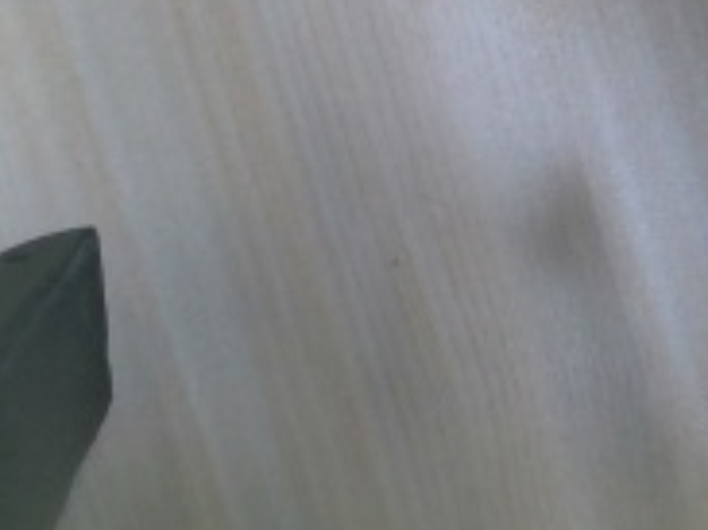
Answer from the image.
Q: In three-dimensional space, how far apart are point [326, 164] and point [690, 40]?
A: 6.3 centimeters
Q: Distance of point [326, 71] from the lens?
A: 13.7 centimeters
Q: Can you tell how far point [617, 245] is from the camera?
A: 14.2 centimeters
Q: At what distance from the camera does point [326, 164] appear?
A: 14.0 centimeters
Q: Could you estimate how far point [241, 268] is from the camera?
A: 14.4 centimeters
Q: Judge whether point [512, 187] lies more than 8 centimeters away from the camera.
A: Yes
